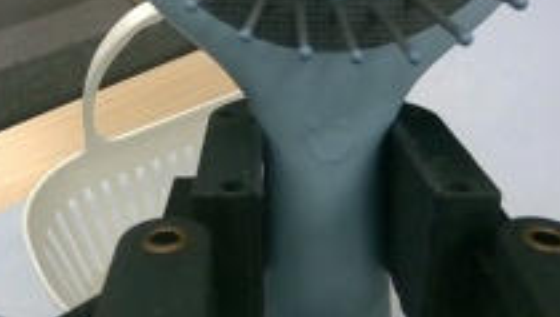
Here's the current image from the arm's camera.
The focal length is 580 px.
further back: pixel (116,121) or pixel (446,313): pixel (116,121)
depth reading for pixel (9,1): 182.2 centimeters
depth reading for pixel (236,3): 8.3 centimeters
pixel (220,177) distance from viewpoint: 8.1 centimeters
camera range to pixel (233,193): 7.7 centimeters
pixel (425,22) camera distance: 8.3 centimeters
